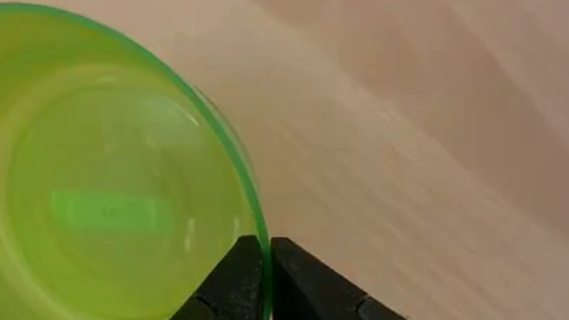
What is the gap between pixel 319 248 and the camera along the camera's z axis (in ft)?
0.628

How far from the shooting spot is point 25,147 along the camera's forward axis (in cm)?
13.3

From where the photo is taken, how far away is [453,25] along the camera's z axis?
0.611ft

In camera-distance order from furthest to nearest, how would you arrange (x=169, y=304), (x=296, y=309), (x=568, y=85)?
1. (x=568, y=85)
2. (x=169, y=304)
3. (x=296, y=309)

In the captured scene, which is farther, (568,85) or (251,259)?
(568,85)

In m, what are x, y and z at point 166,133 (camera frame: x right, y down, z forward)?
(-0.034, -0.008, 0.134)

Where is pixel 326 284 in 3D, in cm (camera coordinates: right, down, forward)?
(0.7, 2.1, 8.0)

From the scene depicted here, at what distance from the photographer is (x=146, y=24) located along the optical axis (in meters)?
0.191

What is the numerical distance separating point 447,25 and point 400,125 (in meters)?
0.040

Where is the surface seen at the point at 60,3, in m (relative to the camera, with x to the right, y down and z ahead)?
(-0.096, -0.067, 0.193)

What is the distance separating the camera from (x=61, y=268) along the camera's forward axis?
137 millimetres

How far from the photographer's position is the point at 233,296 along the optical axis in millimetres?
74

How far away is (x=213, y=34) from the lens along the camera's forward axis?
190 millimetres

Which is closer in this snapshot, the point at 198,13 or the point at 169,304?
the point at 169,304

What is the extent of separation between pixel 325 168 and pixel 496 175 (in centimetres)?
6.4

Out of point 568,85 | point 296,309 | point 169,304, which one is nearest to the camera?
point 296,309

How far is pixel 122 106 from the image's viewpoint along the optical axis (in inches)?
5.23

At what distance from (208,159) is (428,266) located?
10.3cm

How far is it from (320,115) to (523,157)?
0.076m

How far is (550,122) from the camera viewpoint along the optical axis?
186 mm

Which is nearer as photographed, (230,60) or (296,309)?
(296,309)

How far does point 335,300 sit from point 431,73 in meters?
0.134
